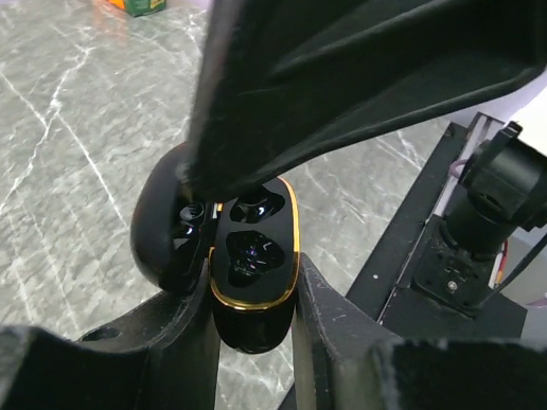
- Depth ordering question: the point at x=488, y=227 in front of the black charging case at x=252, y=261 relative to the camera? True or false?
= false
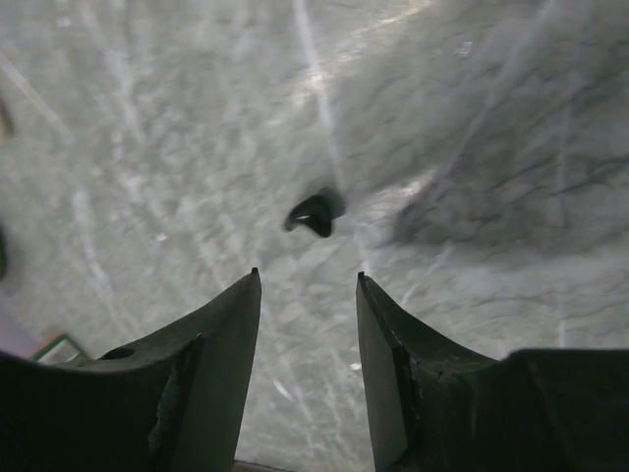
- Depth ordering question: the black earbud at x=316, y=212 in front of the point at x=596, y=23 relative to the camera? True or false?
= false
